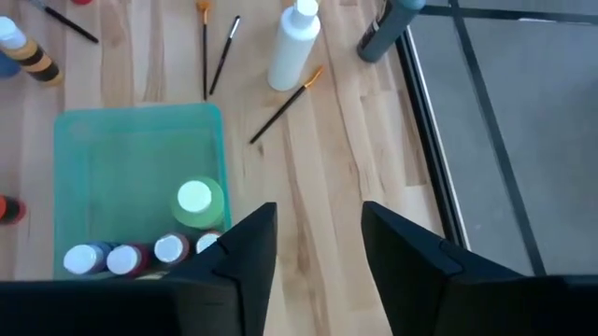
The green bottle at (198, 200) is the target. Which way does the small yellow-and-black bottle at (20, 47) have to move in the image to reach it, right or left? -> right
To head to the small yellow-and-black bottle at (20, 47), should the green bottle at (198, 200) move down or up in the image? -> up
